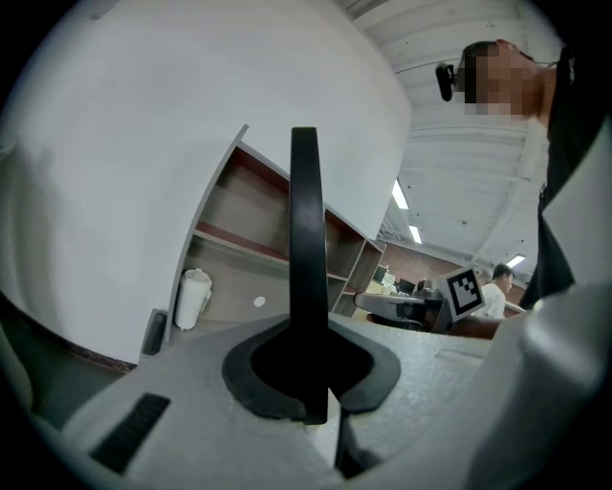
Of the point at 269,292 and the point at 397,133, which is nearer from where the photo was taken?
the point at 269,292

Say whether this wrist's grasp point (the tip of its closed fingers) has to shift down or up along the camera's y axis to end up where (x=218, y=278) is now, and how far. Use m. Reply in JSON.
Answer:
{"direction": "down", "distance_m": 0.068}

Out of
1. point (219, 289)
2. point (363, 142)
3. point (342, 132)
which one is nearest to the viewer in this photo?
point (219, 289)

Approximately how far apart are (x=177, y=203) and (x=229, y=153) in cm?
21.8

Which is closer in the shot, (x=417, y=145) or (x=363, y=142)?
(x=363, y=142)

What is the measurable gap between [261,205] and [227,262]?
225mm

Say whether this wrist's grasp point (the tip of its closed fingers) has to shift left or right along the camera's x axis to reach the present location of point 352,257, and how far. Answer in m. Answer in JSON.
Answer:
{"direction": "right", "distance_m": 0.208}

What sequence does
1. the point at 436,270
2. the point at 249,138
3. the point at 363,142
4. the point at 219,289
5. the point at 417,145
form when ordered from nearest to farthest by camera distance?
1. the point at 249,138
2. the point at 219,289
3. the point at 363,142
4. the point at 417,145
5. the point at 436,270

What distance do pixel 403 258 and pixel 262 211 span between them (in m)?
5.681

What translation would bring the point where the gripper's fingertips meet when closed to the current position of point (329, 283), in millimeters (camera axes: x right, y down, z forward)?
(106, 150, 595)

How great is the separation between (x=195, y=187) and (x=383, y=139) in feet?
3.548

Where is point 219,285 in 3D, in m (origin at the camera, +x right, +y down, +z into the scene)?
(-0.301, 0.147, 0.445)

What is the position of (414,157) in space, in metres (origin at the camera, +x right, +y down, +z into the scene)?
(1.638, -1.308, 1.704)

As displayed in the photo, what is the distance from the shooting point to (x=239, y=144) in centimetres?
26.6

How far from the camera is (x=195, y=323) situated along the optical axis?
387mm

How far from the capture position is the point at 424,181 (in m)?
2.014

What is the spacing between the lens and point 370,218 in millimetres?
878

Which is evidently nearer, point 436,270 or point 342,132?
point 342,132

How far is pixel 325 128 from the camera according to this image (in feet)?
1.697

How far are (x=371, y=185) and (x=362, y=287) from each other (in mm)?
622

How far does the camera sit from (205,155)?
32.4cm

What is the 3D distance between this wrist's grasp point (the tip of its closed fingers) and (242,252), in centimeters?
42.3

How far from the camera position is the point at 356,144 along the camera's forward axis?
2.098ft

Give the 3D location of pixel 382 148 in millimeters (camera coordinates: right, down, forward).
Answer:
(503, -625, 790)

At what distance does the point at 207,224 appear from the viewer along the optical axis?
0.373 m

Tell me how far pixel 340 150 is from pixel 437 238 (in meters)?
4.754

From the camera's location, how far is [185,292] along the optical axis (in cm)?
32.1
